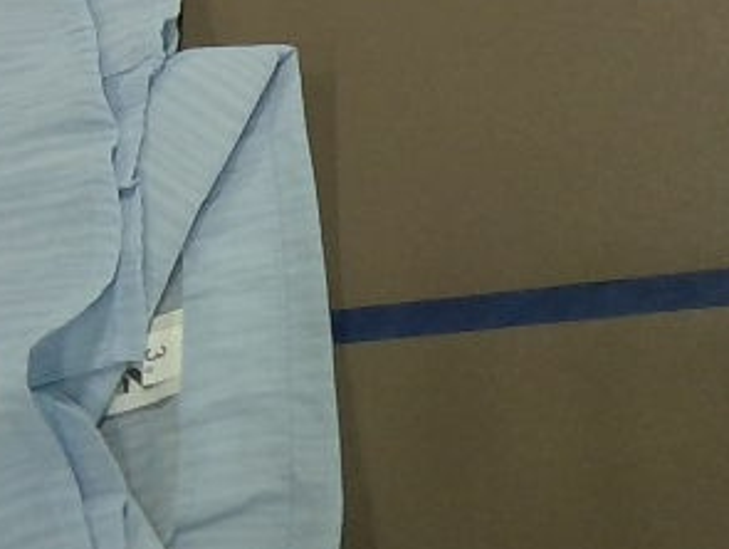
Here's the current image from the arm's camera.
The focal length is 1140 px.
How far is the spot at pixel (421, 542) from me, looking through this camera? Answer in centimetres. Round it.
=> 27 cm
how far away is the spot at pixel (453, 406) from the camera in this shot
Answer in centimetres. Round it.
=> 28 cm
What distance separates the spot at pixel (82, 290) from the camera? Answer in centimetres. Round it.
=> 32 cm
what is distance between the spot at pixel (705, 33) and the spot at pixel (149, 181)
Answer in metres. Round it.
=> 0.16 m
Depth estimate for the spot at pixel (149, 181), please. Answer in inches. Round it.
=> 13 in
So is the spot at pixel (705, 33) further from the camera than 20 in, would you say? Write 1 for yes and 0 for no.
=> 0
